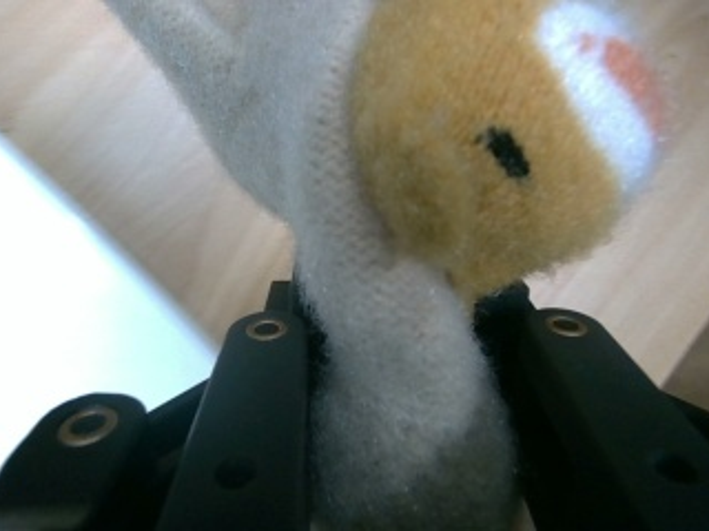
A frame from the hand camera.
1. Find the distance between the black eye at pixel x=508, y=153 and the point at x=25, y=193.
about 0.249 m
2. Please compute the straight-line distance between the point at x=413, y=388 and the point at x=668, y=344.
about 0.275 m
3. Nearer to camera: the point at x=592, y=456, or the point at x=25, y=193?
the point at x=592, y=456
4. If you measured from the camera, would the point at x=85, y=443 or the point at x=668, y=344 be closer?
the point at x=85, y=443
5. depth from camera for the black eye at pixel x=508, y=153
about 0.063 m
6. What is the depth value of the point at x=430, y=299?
about 0.071 m
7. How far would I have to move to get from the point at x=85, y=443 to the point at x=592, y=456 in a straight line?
about 0.060 m
